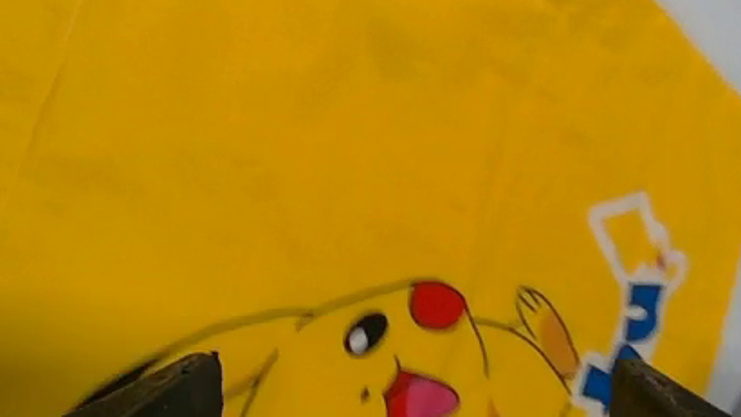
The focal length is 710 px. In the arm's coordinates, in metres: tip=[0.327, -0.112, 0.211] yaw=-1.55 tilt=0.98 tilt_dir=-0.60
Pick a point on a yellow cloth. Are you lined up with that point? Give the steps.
Yellow cloth: pixel (356, 92)
Spot straight below the gripper: (128, 285)
Offset right in the picture ~ 0.111 m
Offset up in the picture ~ 0.087 m
Picture right, in the arm's axes = (cos(yaw), sin(yaw)) = (cos(-1.55), sin(-1.55)) = (0.021, -1.000)
Picture up, in the arm's axes = (-sin(yaw), cos(yaw)) = (1.000, 0.021)
Move = offset right * picture right + offset up * picture up = 0.111 * (0.021, -1.000) + 0.087 * (1.000, 0.021) = (0.089, -0.109) m
Target = tip + move = (0.327, -0.112) + (0.089, -0.109) = (0.416, -0.221) m
Distance to move = sqrt(0.089**2 + (-0.109)**2) = 0.141 m
Lined up (within 0.02 m)? 0.141 >= 0.02, so no
